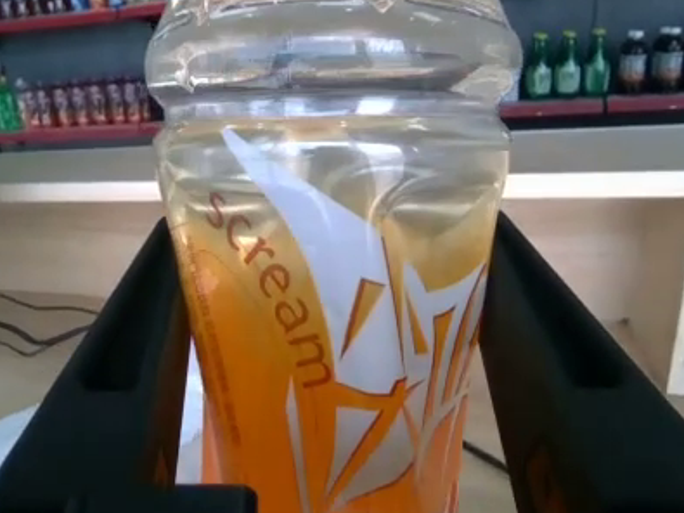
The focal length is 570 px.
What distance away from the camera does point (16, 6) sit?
5.934 ft

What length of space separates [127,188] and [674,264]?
406 millimetres

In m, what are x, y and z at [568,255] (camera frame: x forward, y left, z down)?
(0.478, -0.184, -0.001)

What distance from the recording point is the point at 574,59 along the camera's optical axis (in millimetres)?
1718

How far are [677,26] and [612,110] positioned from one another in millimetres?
350

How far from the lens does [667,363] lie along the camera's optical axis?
426mm

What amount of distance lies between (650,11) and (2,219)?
189.3 cm

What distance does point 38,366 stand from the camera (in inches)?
20.01

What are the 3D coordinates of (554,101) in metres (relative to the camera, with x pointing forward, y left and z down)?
(1.757, -0.641, -0.471)

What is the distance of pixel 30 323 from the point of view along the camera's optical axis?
58.1 cm

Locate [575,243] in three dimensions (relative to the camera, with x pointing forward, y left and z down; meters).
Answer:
(0.472, -0.187, -0.011)

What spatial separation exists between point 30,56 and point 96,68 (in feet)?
0.877

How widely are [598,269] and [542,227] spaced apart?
57 millimetres

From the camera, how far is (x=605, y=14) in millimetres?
1798

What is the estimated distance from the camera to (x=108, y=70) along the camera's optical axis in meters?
2.032

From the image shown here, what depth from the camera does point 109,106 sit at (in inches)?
74.59

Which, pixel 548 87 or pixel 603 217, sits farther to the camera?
pixel 548 87

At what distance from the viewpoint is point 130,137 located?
1920 millimetres

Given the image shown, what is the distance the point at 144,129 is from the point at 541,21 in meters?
1.347
